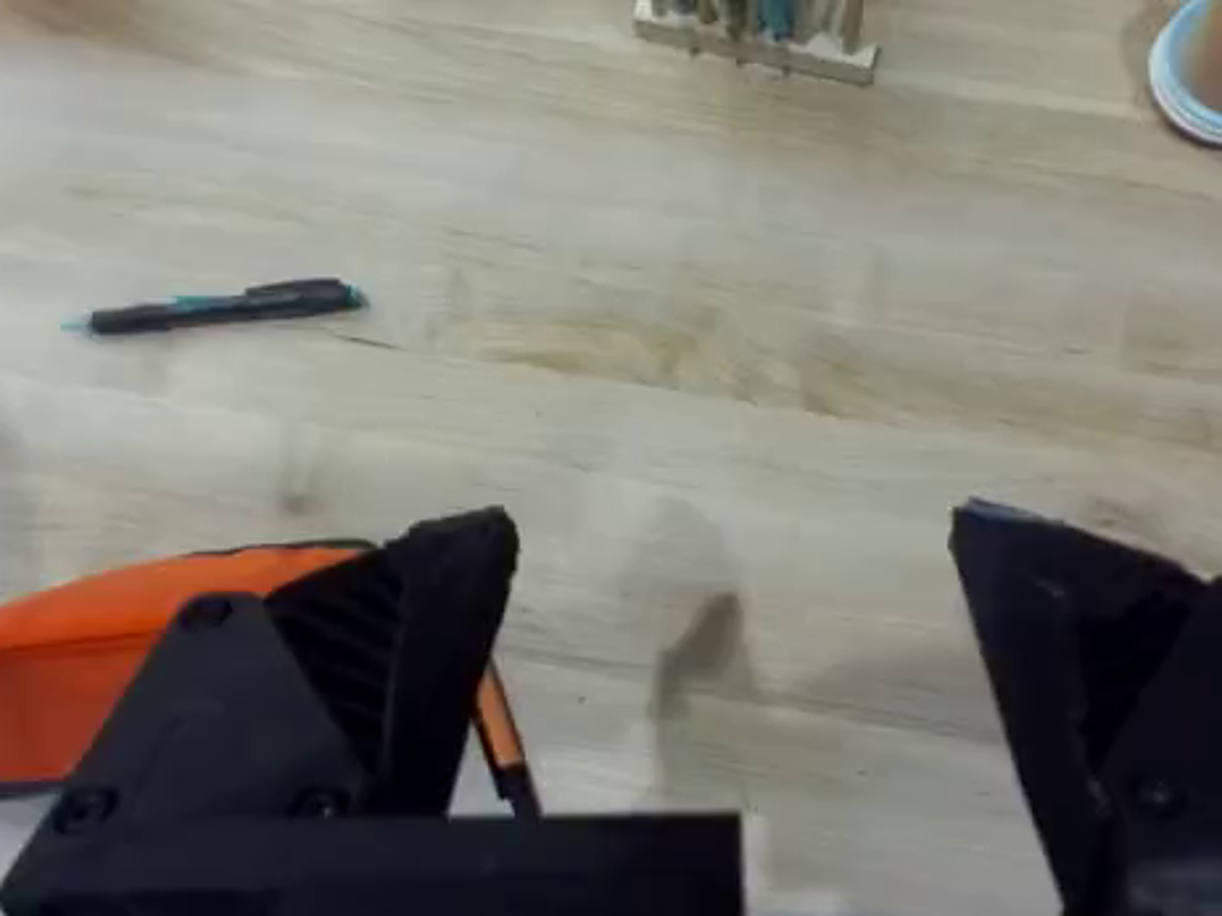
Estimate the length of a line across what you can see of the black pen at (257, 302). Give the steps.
Actual size ≈ 13.6 cm
Edge pixels: (82, 320), (360, 292)
Size in pixels = √((360 - 82)² + (320 - 292)²) = 279 px
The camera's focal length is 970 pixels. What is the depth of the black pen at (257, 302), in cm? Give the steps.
Depth = focal length · actual size / size in pixels = 970 · 13.6 / 279 = 47.3 cm
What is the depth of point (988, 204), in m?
0.483
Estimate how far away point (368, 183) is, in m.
0.496
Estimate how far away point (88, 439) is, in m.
0.466
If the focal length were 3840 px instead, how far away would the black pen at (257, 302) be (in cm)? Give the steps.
Depth = focal length · actual size / size in pixels = 3840 · 13.6 / 279 = 187.2 cm
